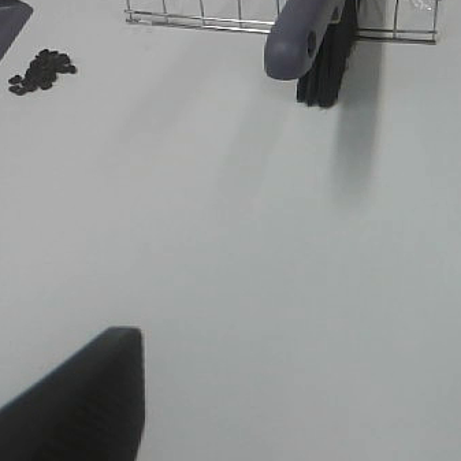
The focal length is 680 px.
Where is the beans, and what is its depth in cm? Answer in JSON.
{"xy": [44, 71], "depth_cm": 60.7}
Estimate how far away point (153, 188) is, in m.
0.506
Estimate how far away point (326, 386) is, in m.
0.393
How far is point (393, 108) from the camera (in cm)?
56.7
